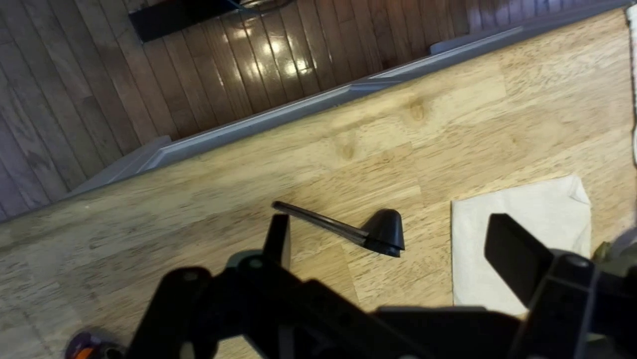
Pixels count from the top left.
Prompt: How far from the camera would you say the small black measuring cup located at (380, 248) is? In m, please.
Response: 0.290

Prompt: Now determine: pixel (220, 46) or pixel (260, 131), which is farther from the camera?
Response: pixel (220, 46)

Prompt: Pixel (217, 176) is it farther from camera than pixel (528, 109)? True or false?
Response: False

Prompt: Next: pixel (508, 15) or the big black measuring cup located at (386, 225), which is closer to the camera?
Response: big black measuring cup located at (386, 225)

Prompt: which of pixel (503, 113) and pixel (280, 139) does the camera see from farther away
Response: pixel (503, 113)

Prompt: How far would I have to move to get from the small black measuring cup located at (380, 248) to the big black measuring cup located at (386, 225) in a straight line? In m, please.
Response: 0.019

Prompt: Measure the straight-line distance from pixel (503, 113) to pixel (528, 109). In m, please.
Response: 0.027

